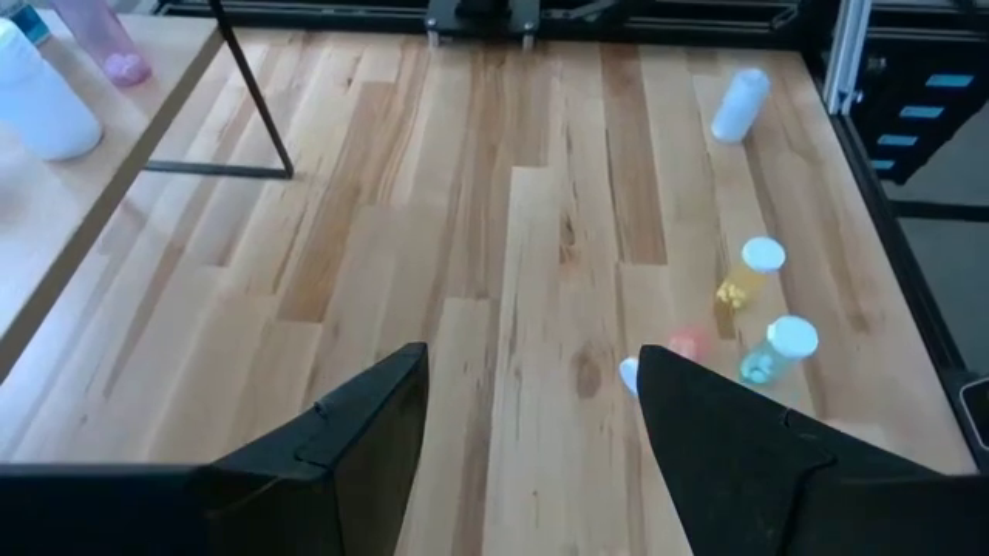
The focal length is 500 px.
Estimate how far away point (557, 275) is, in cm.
40.0
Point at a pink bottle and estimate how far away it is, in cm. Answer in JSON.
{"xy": [112, 51], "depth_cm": 28.8}
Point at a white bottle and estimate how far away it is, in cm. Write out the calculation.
Pixel: (747, 93)
Edges: (723, 140), (758, 70)
Apparent size = √((758 - 723)² + (140 - 70)²) = 78 px
Actual size ≈ 6.7 cm
Distance = focal length × actual size / apparent size = 500 × 6.7 / 78 = 42.9 cm
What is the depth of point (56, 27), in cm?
31.8
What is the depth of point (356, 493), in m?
0.064
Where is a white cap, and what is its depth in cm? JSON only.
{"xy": [791, 332], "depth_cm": 30.5}
